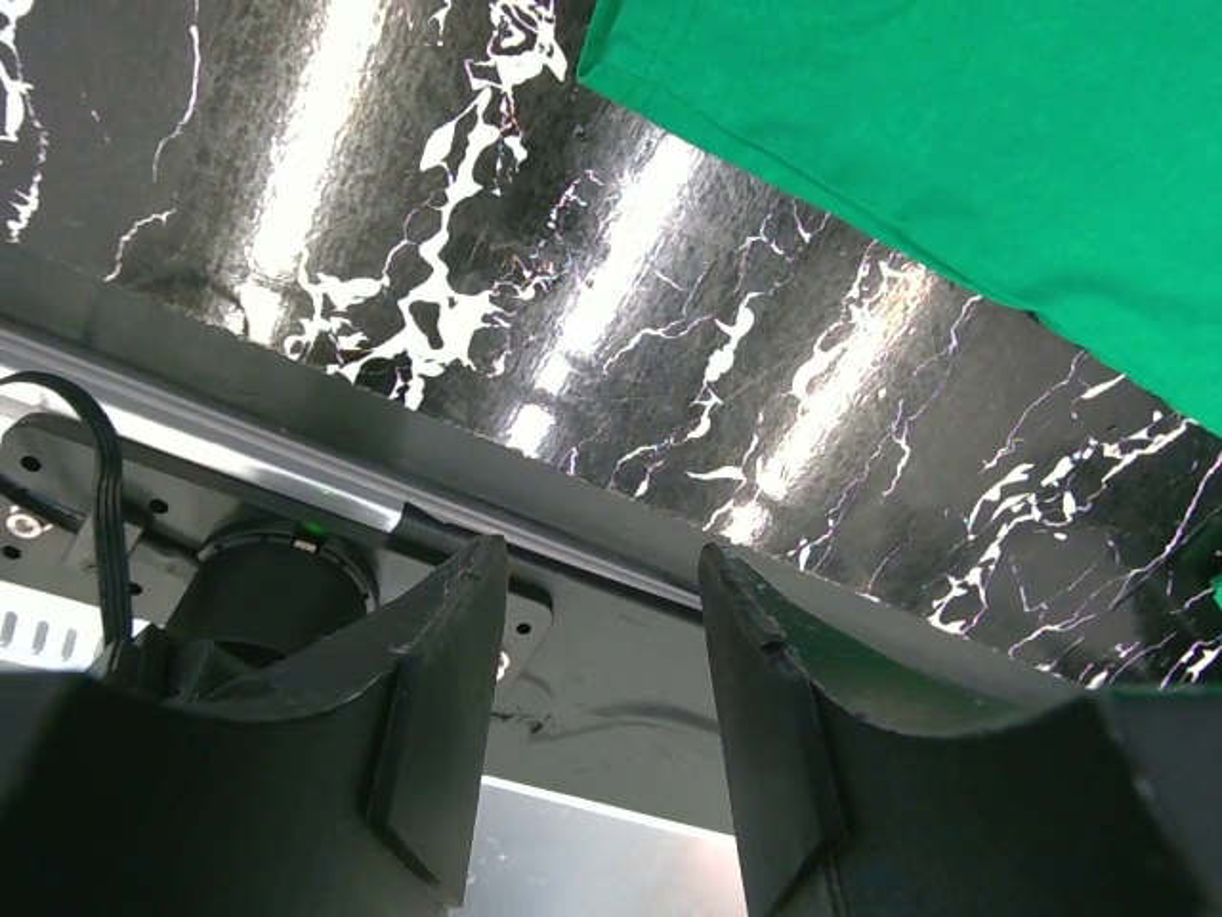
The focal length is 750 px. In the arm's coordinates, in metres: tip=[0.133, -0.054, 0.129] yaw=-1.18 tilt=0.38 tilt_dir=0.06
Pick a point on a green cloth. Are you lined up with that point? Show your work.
Green cloth: pixel (1028, 148)
Where the gripper would land: (564, 346)
Offset right in the image ≈ 0.150 m
Offset up in the image ≈ 0.065 m
Image right, in the arm's axes = (cos(yaw), sin(yaw)) = (cos(-1.18), sin(-1.18)) = (0.381, -0.925)
Image up, in the arm's axes = (-sin(yaw), cos(yaw)) = (0.925, 0.381)
Move = offset right × image right + offset up × image up = 0.150 × (0.381, -0.925) + 0.065 × (0.925, 0.381) = (0.117, -0.114) m
Goal = tip + move = (0.133, -0.054) + (0.117, -0.114) = (0.250, -0.168) m
Length of the move = √(0.117² + (-0.114)²) = 0.163 m
Lined up (within 0.02 m)? 0.163 ≥ 0.02, so no
